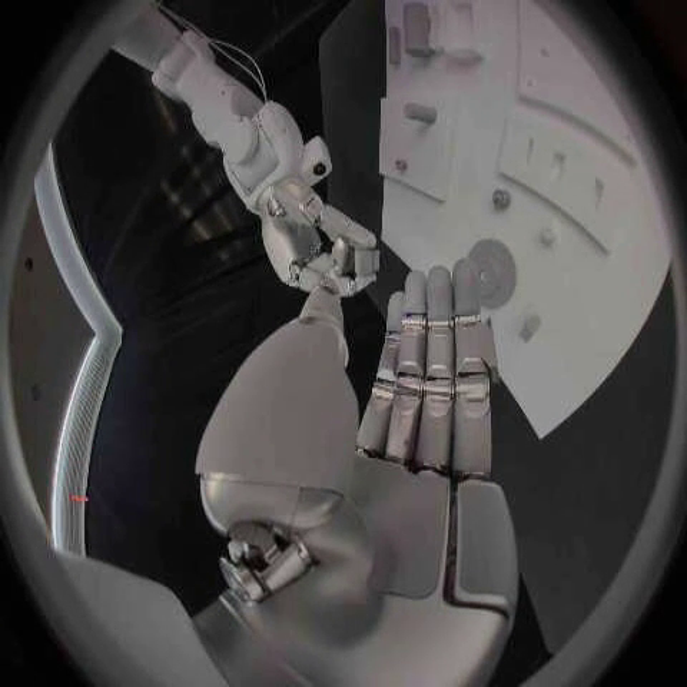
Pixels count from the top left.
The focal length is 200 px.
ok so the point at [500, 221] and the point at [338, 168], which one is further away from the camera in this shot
point at [338, 168]
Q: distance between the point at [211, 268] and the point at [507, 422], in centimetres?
169.2
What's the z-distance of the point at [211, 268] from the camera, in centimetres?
121.7
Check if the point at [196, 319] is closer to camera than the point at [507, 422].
nope
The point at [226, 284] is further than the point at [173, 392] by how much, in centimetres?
43.0
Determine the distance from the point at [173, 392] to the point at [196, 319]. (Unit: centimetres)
41.1
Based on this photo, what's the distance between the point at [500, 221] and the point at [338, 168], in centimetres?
46.7
